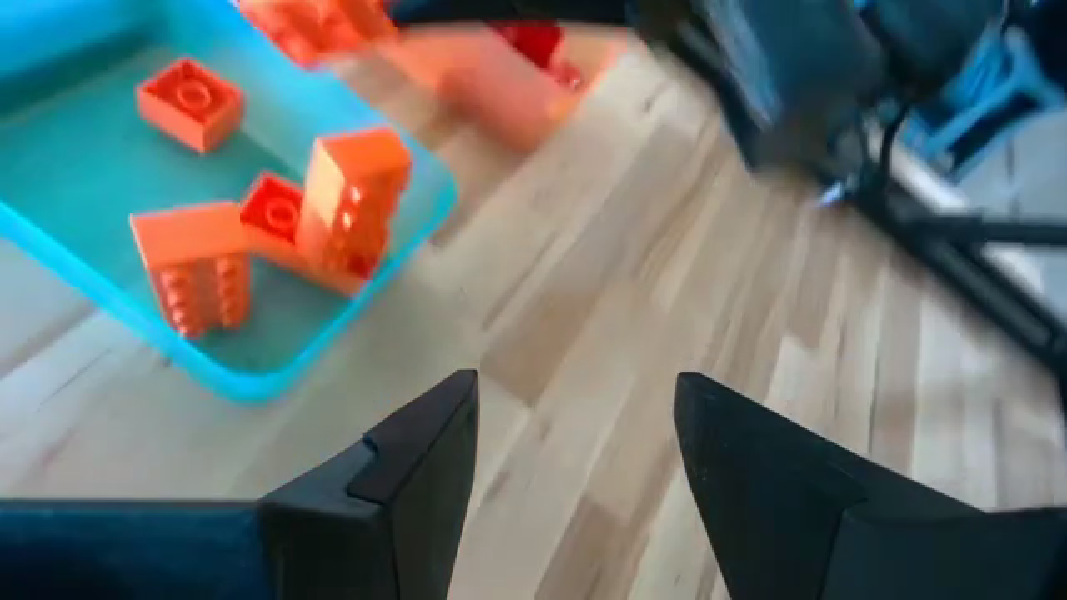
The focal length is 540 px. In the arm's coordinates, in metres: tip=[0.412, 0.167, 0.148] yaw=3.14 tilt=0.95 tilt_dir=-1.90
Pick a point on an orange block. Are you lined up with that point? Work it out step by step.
Orange block: at (190, 102)
Where the gripper would land if it went straight down: (412, 517)
Error right in the image ≈ -0.133 m
Error up in the image ≈ 0.177 m
Image right, in the arm's axes = (cos(yaw), sin(yaw)) = (cos(3.14), sin(3.14)) = (-1.000, 0.002)
Image up, in the arm's axes = (-sin(yaw), cos(yaw)) = (-0.002, -1.000)
Move = error right * image right + error up * image up = -0.133 * (-1.000, 0.002) + 0.177 * (-0.002, -1.000) = (0.133, -0.177) m
New position = tip + move = (0.412, 0.167) + (0.133, -0.177) = (0.545, -0.010) m
Length of the move = sqrt(0.133^2 + (-0.177)^2) = 0.221 m
Lined up (within 0.02 m)? 0.221 >= 0.02, so no
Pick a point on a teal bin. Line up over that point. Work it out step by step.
Teal bin: at (94, 169)
Where the gripper would land if it went straight down: (412, 517)
Error right in the image ≈ -0.163 m
Error up in the image ≈ 0.138 m
Image right, in the arm's axes = (cos(yaw), sin(yaw)) = (cos(3.14), sin(3.14)) = (-1.000, 0.002)
Image up, in the arm's axes = (-sin(yaw), cos(yaw)) = (-0.002, -1.000)
Move = error right * image right + error up * image up = -0.163 * (-1.000, 0.002) + 0.138 * (-0.002, -1.000) = (0.163, -0.138) m
New position = tip + move = (0.412, 0.167) + (0.163, -0.138) = (0.575, 0.029) m
Length of the move = sqrt(0.163^2 + (-0.138)^2) = 0.214 m
Lined up already (within 0.02 m)? 0.214 >= 0.02, so no
